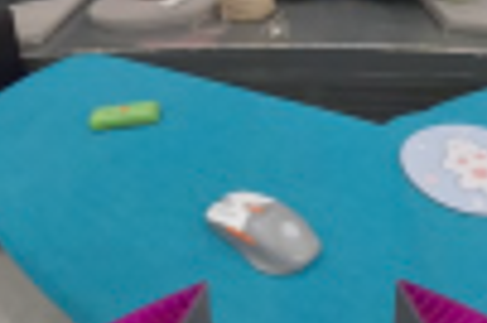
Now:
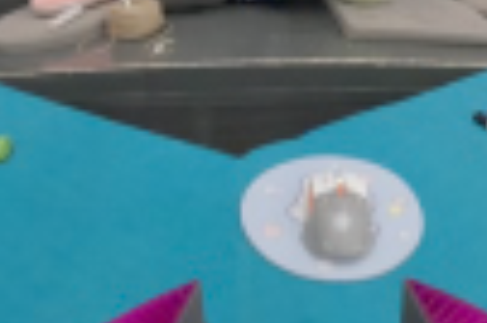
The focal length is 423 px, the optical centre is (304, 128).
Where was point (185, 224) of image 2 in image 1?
[356, 174]
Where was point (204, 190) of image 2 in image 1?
[364, 148]
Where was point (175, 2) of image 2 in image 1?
out of view
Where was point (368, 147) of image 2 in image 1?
out of view
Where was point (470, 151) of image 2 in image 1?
out of view
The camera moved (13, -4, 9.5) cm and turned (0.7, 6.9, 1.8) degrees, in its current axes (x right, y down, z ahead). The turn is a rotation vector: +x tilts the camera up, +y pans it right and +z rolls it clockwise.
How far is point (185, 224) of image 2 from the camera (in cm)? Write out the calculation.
Match in image 1: (356, 174)
Lens distortion: too large to triangulate
Estimated depth ≈ 43.1 cm
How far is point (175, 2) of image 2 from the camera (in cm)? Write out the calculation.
Match in image 1: out of view, so can't triangulate
Estimated depth ≈ 110.7 cm
